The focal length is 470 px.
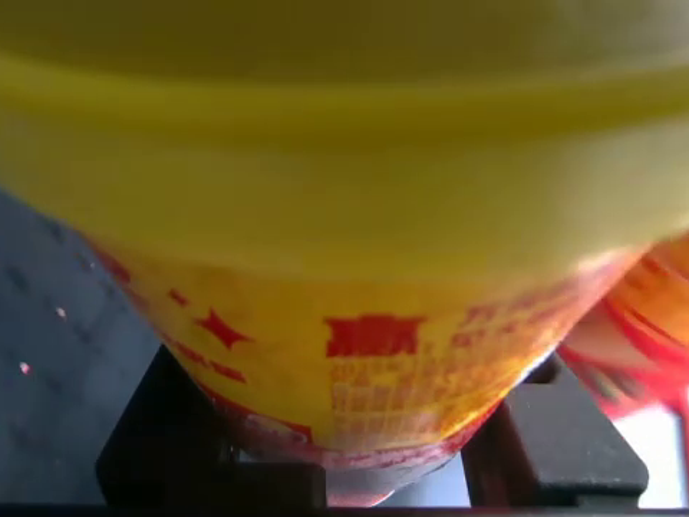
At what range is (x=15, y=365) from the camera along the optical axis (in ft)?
0.562

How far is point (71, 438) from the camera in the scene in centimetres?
21.2

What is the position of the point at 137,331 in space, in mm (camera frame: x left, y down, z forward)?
(116, 41, 252)

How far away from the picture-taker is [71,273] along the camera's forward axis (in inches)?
7.55

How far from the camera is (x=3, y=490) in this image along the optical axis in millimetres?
177

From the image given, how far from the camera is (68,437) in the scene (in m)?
0.211

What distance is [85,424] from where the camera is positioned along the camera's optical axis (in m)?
0.221

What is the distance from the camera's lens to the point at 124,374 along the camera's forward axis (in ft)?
0.809

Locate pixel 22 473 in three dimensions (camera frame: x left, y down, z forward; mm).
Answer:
(137, 92, 185)

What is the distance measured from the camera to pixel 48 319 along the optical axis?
18.4 centimetres

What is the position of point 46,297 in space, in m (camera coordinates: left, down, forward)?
(0.122, 0.016, 0.181)

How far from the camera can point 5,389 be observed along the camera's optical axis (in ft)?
0.554
